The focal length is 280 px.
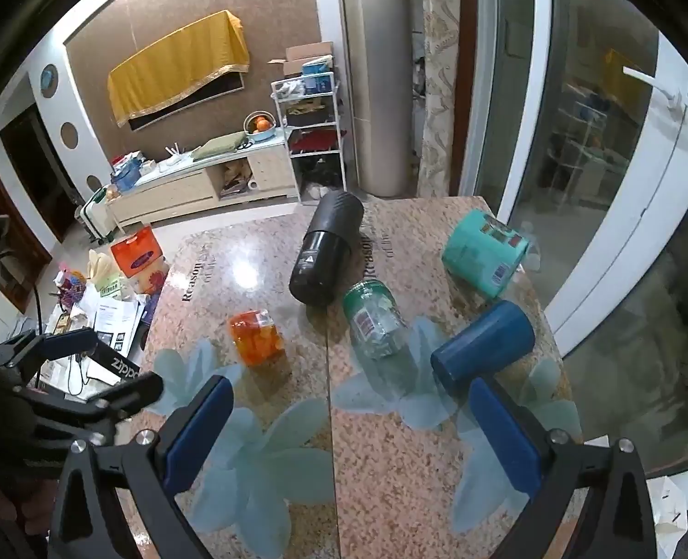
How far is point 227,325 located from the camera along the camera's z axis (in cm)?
39.9

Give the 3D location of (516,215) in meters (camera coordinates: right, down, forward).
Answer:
(0.714, -0.279, 0.999)

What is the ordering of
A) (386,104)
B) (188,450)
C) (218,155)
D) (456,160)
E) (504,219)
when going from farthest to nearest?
(218,155) > (456,160) > (386,104) > (504,219) > (188,450)

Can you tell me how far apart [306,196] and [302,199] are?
0.029 metres

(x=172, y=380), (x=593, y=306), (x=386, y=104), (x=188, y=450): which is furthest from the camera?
(x=386, y=104)

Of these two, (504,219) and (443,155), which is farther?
(443,155)

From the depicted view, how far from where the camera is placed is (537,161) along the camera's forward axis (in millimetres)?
793

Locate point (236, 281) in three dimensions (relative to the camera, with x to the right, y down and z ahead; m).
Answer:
(-0.182, 0.002, 0.452)

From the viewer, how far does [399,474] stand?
252 millimetres

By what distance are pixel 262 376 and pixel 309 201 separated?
1609 millimetres

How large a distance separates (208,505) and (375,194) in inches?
68.86

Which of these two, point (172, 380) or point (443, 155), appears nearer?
point (172, 380)

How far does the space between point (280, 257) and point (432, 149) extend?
4.098ft

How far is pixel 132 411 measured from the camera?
0.339 ft

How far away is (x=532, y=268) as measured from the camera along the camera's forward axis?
1295 mm

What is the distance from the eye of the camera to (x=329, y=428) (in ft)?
0.968

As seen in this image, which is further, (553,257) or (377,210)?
(553,257)

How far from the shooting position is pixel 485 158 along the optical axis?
135.1 cm

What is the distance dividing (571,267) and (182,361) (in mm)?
1847

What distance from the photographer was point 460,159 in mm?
1432

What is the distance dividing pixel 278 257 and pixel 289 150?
1.315 m

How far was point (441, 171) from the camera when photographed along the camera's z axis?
143.8 centimetres

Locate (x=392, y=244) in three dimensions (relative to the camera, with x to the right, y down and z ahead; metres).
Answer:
(0.080, -0.059, 0.462)
